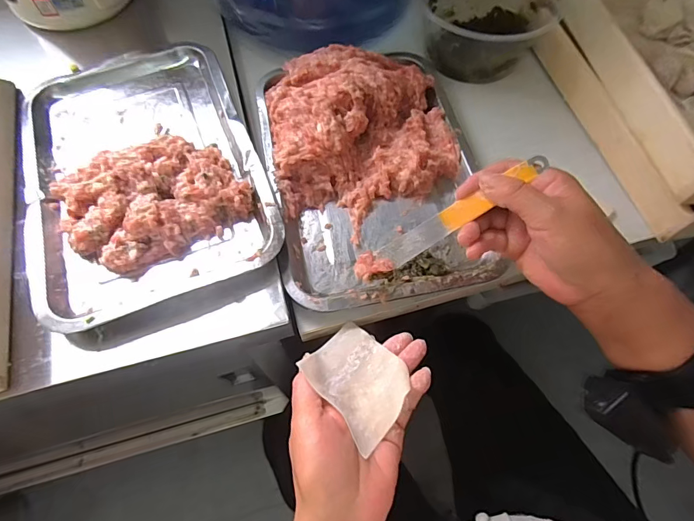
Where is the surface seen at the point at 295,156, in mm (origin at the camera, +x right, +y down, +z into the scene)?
(-49, -99, 382)

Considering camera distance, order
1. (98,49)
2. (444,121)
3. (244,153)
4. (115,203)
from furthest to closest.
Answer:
(98,49) → (444,121) → (244,153) → (115,203)

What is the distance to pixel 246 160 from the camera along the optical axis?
38.0 cm

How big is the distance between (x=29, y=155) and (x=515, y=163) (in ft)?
1.447

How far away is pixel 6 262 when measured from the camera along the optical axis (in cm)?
33.6

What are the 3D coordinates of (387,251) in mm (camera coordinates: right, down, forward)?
(32, -7, 318)

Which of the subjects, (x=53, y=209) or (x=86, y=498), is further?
(x=86, y=498)

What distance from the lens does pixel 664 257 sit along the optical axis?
52.2 cm

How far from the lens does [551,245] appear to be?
0.881 feet

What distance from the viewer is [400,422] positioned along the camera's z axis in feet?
1.005

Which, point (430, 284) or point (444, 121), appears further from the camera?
point (444, 121)

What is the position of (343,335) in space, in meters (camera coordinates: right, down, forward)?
(-0.003, 0.064, 0.343)

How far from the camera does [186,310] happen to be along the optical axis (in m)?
0.328

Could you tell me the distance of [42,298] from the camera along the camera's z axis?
316 millimetres

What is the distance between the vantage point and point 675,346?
268mm

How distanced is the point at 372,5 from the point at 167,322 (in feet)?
1.353

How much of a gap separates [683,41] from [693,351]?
1.151ft

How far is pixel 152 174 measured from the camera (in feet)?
1.149

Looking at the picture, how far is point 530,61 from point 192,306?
1.590 feet

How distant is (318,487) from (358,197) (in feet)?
0.831

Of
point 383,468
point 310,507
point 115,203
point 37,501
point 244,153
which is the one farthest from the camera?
point 37,501

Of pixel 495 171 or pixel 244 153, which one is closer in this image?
pixel 495 171

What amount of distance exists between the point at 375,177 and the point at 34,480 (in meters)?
0.921
